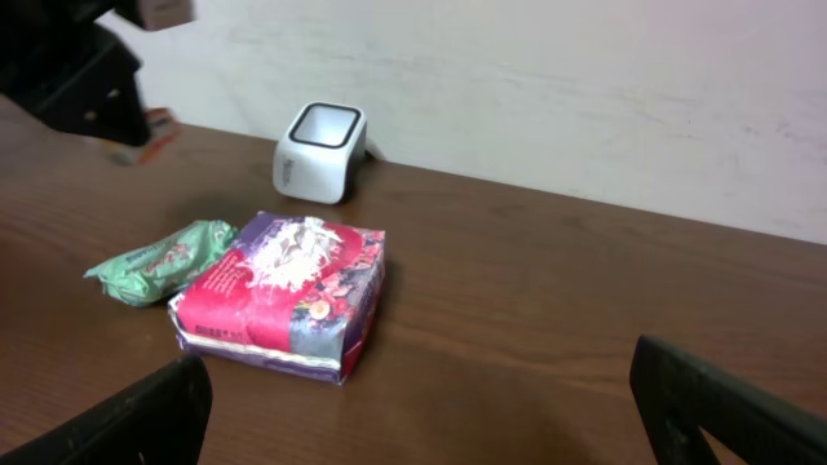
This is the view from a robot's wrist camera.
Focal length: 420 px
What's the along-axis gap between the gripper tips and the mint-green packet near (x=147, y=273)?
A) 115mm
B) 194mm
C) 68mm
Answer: B
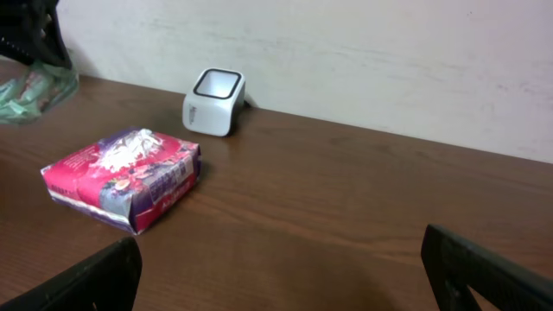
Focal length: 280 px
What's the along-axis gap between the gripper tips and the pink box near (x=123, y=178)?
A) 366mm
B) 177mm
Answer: B
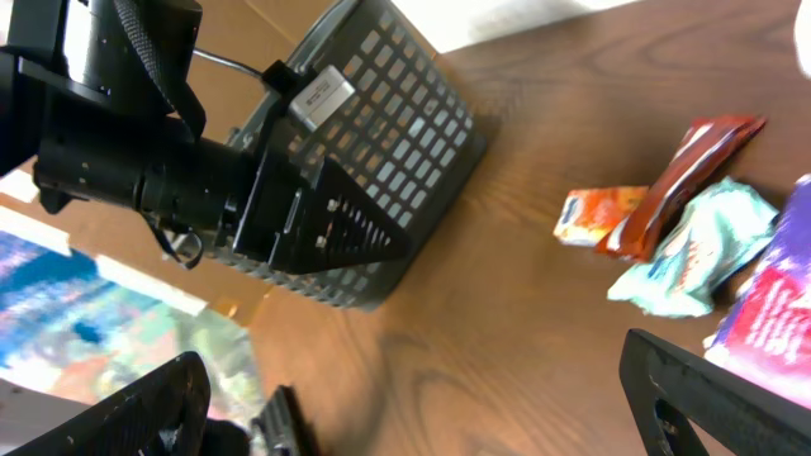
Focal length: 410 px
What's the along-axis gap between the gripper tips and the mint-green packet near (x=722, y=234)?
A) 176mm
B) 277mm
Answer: A
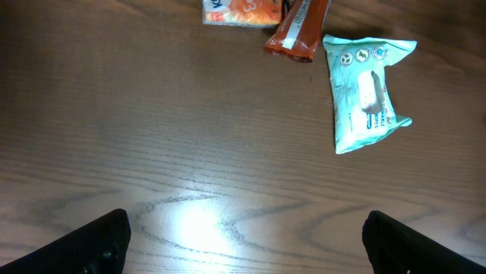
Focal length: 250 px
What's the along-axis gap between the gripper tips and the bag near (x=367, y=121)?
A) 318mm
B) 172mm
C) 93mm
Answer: B
